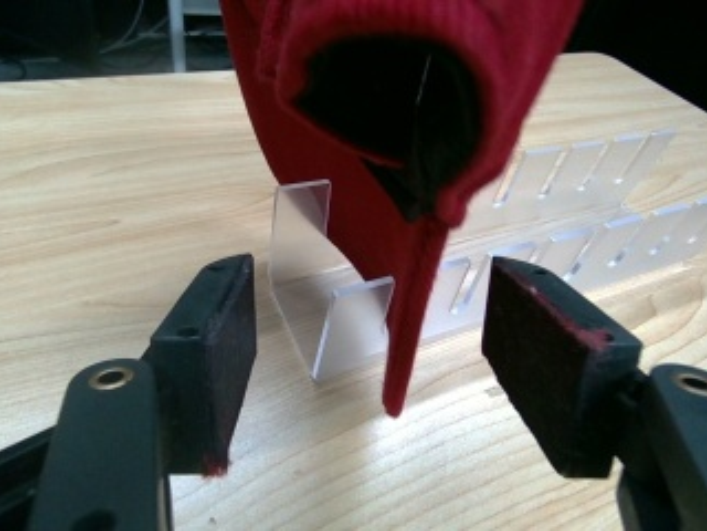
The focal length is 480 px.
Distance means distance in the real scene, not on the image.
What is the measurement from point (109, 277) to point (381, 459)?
0.544 ft

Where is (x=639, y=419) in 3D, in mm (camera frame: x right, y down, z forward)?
(40, 22, 68)

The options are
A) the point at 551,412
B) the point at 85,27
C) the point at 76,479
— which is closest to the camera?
the point at 76,479

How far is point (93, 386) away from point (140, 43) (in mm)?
2062

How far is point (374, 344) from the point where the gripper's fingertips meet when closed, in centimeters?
12.2

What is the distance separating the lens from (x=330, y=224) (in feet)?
0.806

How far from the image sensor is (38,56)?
1.506 m

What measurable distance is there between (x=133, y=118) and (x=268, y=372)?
0.776 ft

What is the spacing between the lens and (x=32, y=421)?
189 mm

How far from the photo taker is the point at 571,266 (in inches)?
10.44

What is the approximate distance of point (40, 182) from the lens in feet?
0.929

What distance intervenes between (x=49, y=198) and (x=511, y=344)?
0.287m

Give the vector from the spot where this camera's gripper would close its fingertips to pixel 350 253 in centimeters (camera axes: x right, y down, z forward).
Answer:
(-0.5, -1.2, 13.0)

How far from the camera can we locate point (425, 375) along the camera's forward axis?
244 mm

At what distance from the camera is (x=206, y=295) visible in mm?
82

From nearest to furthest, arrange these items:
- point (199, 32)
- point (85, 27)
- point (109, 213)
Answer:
1. point (109, 213)
2. point (85, 27)
3. point (199, 32)

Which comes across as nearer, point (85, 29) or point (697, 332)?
point (697, 332)

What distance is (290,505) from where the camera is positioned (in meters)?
0.188

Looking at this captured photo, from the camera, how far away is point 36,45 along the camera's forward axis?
1428 millimetres

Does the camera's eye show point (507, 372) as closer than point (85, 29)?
Yes

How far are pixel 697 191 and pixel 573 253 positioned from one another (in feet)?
0.861

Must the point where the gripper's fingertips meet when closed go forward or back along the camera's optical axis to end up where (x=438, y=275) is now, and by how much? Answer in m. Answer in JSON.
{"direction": "forward", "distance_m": 0.096}

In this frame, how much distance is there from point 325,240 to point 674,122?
46.4 centimetres

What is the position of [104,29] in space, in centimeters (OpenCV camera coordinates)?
(-89.1, -84.3, 165.1)

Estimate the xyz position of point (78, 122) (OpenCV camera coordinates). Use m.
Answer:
(-0.198, -0.102, 0.330)

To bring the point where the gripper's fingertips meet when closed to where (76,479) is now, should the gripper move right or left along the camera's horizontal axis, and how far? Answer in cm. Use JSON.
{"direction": "left", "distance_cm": 3.2}
